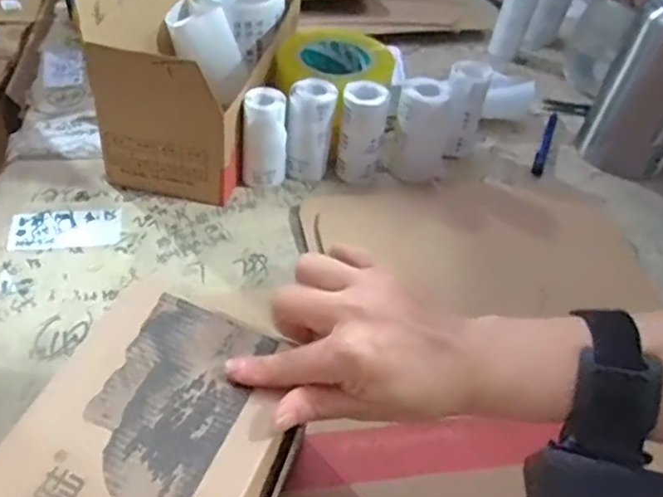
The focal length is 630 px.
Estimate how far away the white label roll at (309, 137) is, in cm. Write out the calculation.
Opposite edges: (316, 78), (299, 181)
True size: about 10.4 cm
Apparent size = sqrt((316 - 299)^2 + (181 - 78)^2) = 104 px
Distance = focal length * true size / apparent size = 630 * 10.4 / 104 = 63.0 cm
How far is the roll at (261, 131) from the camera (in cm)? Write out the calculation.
Opposite edges: (265, 86), (263, 187)
True size: about 10.0 cm
Apparent size = sqrt((265 - 263)^2 + (187 - 86)^2) = 101 px
Distance = focal length * true size / apparent size = 630 * 10.0 / 101 = 62.4 cm
